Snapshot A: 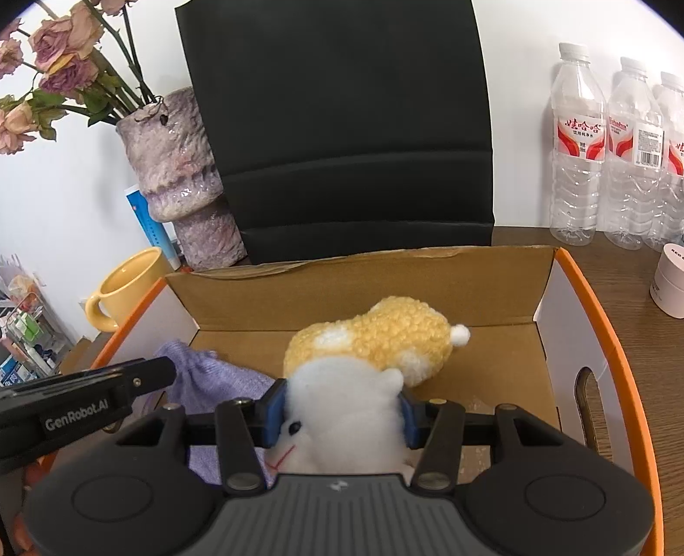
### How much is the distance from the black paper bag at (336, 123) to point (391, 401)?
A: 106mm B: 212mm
B

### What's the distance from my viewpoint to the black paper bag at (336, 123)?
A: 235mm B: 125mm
A

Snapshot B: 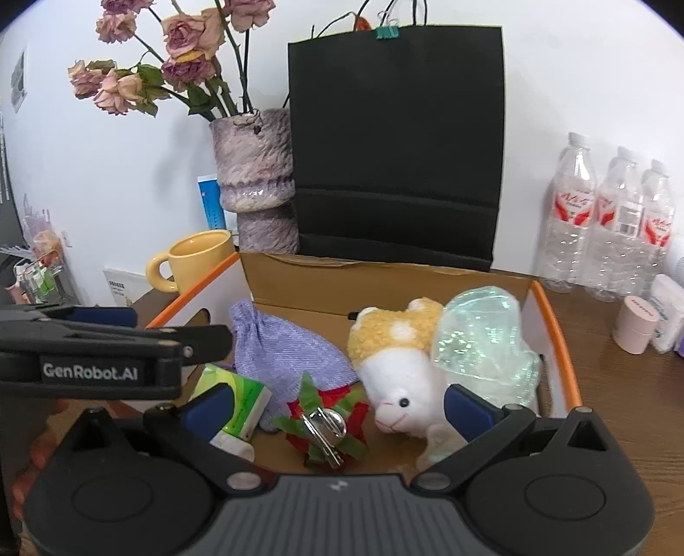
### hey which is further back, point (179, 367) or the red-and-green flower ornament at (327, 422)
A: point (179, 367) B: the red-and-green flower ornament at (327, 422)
B

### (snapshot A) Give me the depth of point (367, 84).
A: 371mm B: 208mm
B

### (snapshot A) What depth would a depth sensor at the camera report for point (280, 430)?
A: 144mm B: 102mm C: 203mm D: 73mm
B

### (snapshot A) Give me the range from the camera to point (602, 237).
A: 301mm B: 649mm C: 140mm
A

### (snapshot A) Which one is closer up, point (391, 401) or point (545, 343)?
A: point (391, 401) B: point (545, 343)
A

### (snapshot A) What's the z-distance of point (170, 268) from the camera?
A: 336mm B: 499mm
A

